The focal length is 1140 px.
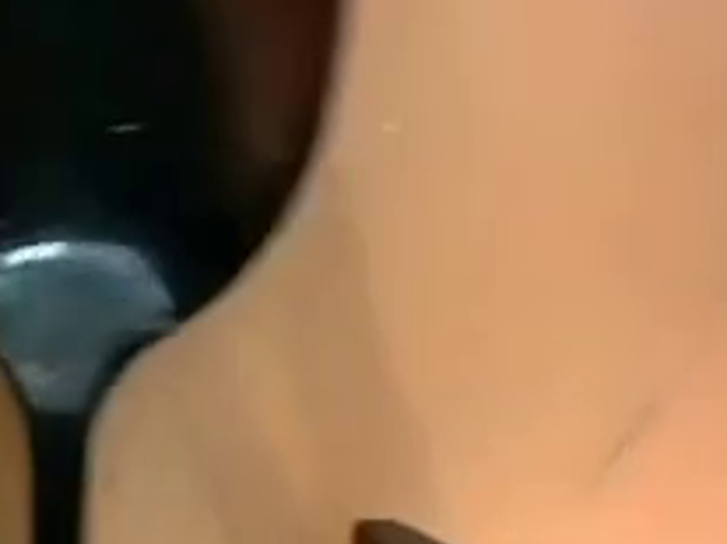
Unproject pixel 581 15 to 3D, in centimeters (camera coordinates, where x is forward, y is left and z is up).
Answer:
(10.9, -1.8, 2.2)

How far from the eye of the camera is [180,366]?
0.107 metres

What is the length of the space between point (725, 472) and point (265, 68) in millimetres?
62

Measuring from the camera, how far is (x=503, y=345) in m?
0.115

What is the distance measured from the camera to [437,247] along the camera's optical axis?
0.111 m

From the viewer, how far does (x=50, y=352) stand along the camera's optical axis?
0.099 metres

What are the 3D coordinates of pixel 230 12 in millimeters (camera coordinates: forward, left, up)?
(97, 11, 21)

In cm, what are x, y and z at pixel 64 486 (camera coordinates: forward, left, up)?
(10.3, 2.8, -2.0)

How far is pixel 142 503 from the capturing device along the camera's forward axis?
10.9 cm

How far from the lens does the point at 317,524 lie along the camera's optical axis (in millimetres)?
115

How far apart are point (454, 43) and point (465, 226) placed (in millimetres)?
16

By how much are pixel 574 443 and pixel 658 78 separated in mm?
35

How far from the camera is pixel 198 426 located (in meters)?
0.109

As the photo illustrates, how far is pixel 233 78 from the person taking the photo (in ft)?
0.323

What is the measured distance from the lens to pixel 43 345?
0.323 feet

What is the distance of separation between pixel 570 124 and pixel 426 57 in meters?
0.015
